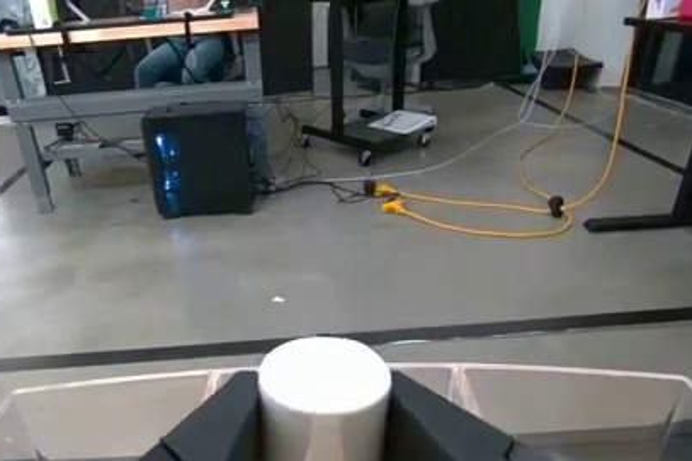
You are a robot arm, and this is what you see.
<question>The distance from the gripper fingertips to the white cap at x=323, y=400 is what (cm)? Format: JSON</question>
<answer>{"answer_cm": 2.0}</answer>
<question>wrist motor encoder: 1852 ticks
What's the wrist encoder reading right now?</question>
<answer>1852 ticks</answer>
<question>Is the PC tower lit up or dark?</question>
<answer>Lit up, with blue lights</answer>
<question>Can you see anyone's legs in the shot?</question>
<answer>Yes, at the upper left</answer>
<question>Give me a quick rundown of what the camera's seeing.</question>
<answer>An indoor workspace with a grey floor, desks and cables in the background. A black computer tower sits on the floor by a workbench where someone is seated, and a yellow cord runs across the floor to the right. Up close there's a white cylindrical object held between dark gripper parts, with clear plastic bins behind it.</answer>
